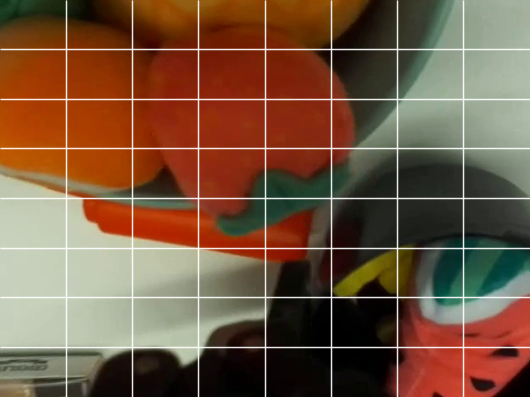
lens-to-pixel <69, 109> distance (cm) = 16.6
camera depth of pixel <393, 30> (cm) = 18.8
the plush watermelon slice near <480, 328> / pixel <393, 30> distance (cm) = 10.1
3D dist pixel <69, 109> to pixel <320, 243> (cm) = 15.1
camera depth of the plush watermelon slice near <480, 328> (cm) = 19.8
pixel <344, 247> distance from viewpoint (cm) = 23.4
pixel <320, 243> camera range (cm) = 28.9
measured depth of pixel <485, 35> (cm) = 24.7
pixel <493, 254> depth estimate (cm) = 18.4
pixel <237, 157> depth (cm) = 15.1
